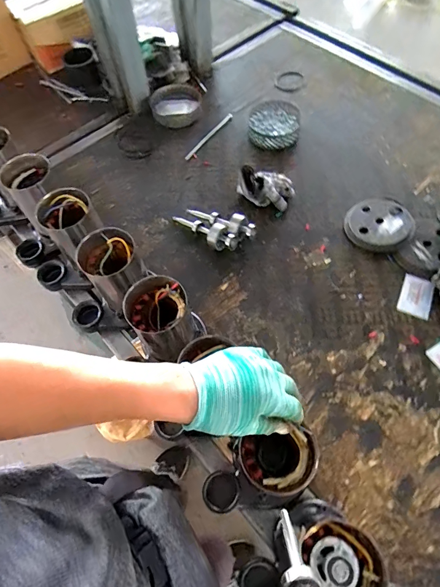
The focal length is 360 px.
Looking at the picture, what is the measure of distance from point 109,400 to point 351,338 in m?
0.47

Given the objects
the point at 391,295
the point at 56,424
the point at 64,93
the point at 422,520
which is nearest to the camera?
the point at 56,424

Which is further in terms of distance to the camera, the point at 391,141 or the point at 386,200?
the point at 391,141

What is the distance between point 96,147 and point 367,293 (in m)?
0.74

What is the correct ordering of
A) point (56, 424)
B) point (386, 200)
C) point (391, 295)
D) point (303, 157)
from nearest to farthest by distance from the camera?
point (56, 424), point (391, 295), point (386, 200), point (303, 157)

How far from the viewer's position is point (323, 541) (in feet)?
1.34

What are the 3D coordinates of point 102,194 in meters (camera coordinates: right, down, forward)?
(-0.281, -0.235, 0.864)

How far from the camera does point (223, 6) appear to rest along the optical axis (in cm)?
113.9

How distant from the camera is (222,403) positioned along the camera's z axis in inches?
14.39

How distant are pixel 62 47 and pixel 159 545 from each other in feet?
4.26

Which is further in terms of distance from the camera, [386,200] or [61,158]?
[61,158]

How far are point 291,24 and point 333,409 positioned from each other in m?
1.16

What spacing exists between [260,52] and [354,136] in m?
0.43

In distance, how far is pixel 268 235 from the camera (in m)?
0.77

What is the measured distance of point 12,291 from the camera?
171.3cm

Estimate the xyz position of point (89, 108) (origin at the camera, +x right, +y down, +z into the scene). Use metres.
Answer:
(-0.373, -0.527, 1.034)

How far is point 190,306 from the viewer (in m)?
0.71

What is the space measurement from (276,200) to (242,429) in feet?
1.77

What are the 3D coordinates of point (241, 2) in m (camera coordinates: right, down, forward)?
(0.068, -0.935, 1.167)

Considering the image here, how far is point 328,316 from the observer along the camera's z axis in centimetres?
68.3

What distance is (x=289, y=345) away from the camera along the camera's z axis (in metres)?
0.66

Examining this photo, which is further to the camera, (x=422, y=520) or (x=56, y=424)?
(x=422, y=520)

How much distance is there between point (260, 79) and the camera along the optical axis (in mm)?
1028
